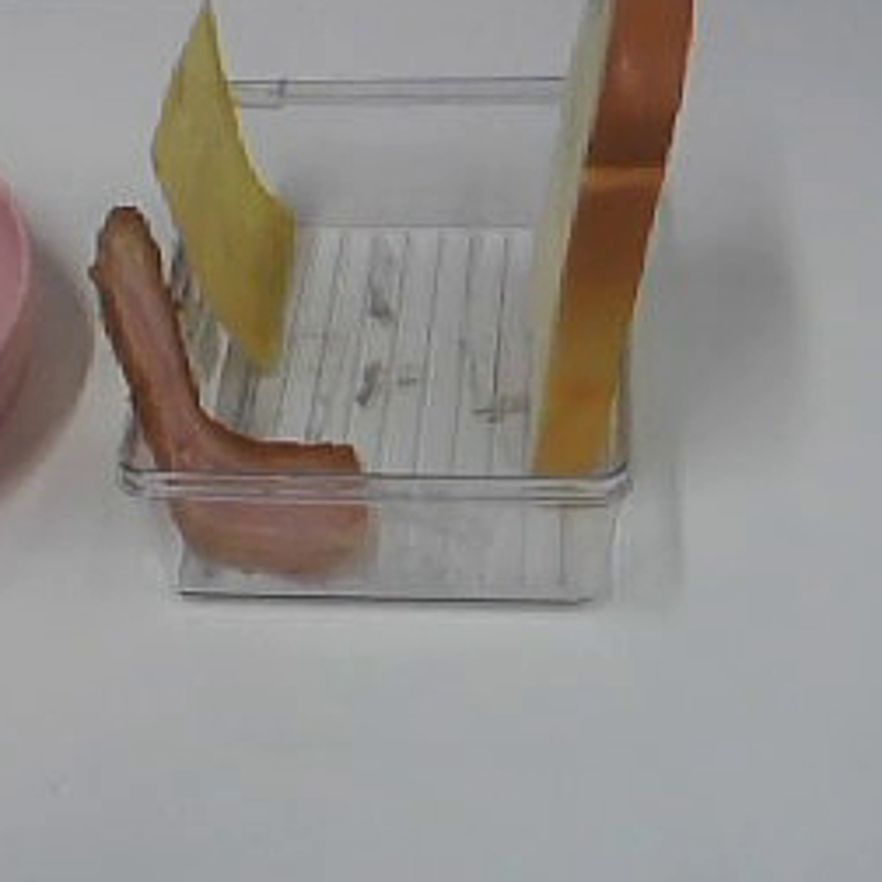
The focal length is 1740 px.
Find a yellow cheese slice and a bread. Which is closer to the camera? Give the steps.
Yellow cheese slice: at (236, 225), depth ≈ 53.2 cm
Bread: at (631, 54), depth ≈ 41.0 cm
Depths: 41.0 < 53.2
Closer to the camera: bread
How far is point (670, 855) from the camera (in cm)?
41.8
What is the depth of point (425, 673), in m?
0.46
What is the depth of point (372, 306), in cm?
56.0
